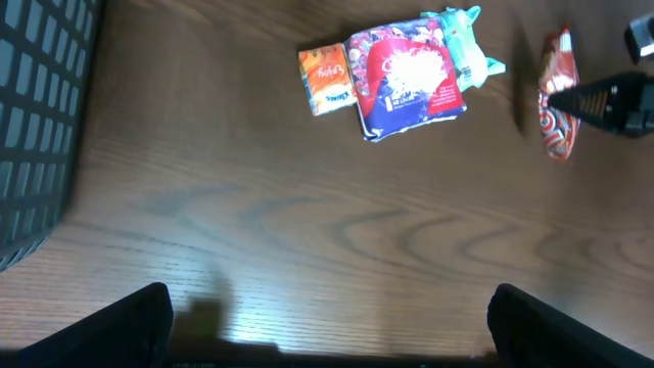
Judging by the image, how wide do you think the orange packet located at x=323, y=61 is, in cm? Something like 5.4 centimeters.
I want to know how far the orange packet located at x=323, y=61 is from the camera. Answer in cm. I'd estimate 38.5 centimeters.
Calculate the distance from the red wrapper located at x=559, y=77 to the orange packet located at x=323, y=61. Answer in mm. Roughly 299 millimeters in a straight line.
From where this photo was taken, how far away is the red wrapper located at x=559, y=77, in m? About 0.415 meters.
